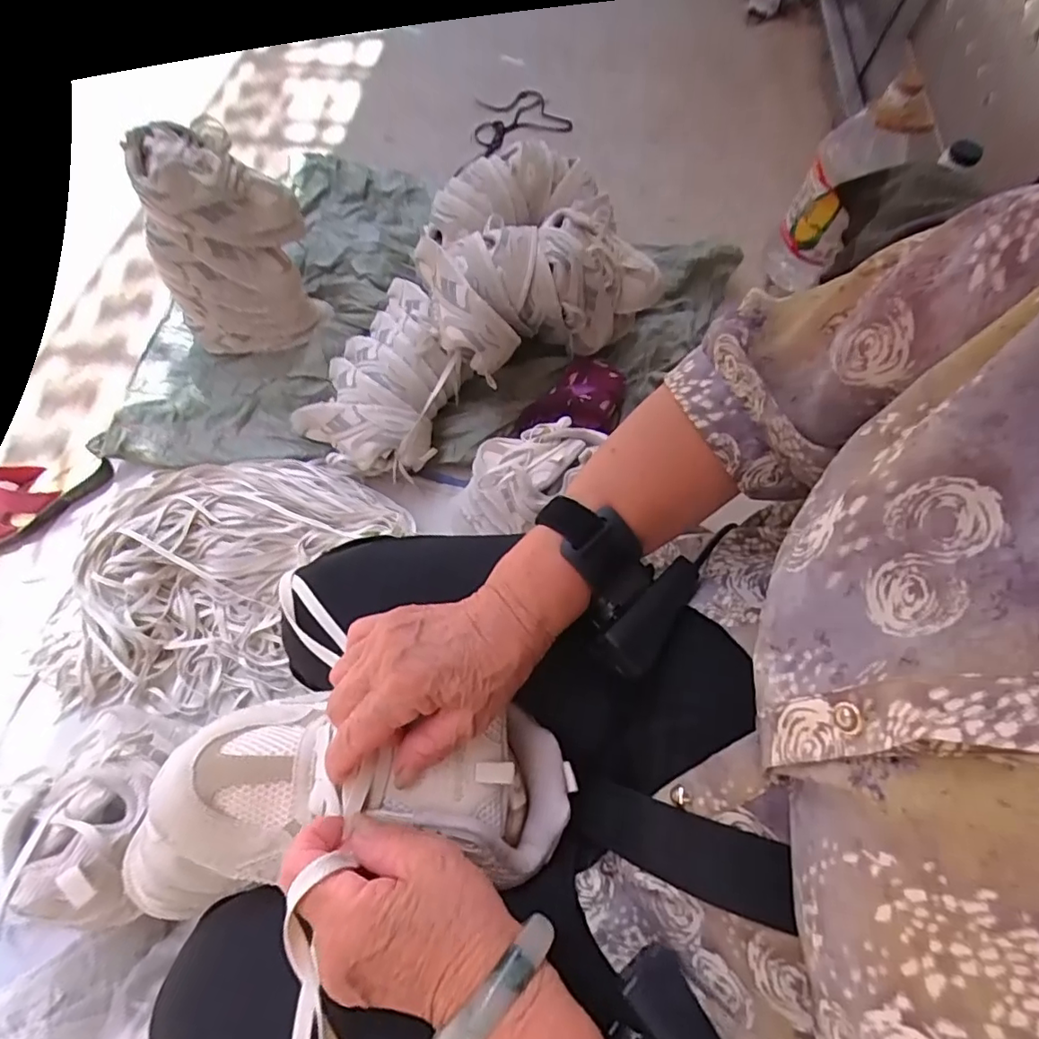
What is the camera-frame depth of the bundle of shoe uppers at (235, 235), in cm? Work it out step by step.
Edge pixels: (203, 115), (267, 352)
Real span parallel to the image plane: about 39.1 cm
Span in the image = sqrt((267 - 203)^2 + (352 - 115)^2) = 245 px
Focal length: about 570 px
Depth = focal length * real span / span in the image = 570 * 39.1 / 245 = 91.0 cm
